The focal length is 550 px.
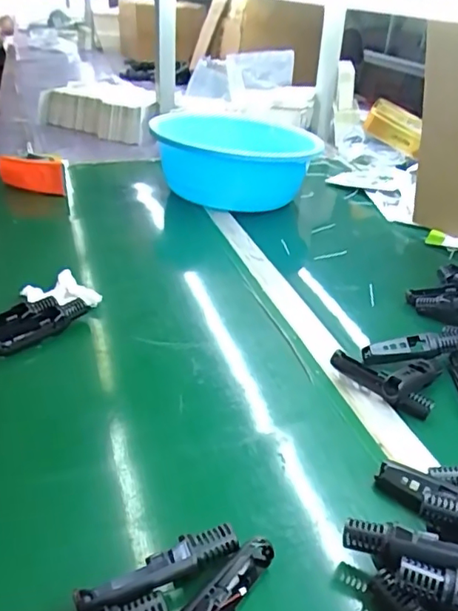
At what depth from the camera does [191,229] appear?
1072 millimetres

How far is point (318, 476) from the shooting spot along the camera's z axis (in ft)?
1.650

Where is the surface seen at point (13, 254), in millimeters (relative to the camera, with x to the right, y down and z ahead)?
(-447, -106, 1165)

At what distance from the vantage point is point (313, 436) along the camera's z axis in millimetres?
553

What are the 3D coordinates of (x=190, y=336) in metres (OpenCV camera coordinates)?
(-0.049, 0.040, 0.701)

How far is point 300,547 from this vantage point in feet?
1.431

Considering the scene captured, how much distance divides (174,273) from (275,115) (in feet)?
2.268

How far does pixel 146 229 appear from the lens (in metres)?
1.086

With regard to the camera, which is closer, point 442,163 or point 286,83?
point 442,163

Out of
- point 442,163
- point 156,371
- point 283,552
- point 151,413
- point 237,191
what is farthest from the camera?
point 237,191

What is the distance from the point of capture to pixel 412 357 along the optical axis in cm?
66.2

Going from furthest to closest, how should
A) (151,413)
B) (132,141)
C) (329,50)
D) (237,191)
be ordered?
(132,141)
(329,50)
(237,191)
(151,413)

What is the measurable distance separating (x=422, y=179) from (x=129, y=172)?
2.102 ft

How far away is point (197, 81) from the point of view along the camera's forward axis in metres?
1.564

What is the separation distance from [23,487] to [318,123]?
4.188ft

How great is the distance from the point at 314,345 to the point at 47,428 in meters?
0.459

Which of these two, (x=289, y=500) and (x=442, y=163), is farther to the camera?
(x=442, y=163)

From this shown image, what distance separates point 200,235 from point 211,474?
2.015ft

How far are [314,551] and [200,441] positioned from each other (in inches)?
6.17

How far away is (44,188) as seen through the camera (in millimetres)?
1144

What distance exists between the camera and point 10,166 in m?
1.146

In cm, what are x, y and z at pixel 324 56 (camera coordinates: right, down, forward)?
(23.8, -61.9, 140.5)

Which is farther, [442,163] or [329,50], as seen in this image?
[329,50]
